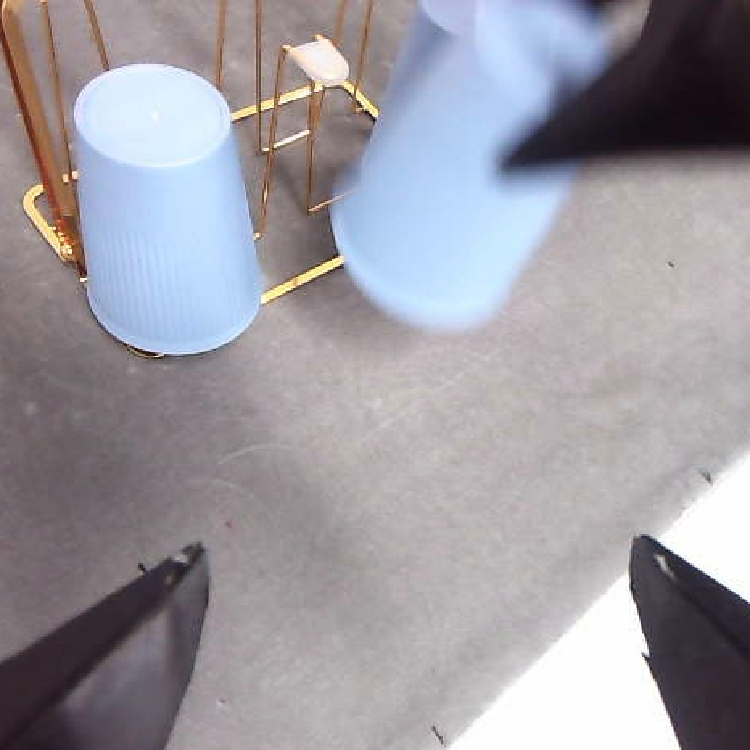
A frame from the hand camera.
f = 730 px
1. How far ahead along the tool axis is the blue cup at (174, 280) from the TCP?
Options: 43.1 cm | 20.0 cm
20.0 cm
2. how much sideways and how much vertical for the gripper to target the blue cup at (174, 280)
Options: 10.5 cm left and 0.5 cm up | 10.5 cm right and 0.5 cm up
10.5 cm left and 0.5 cm up
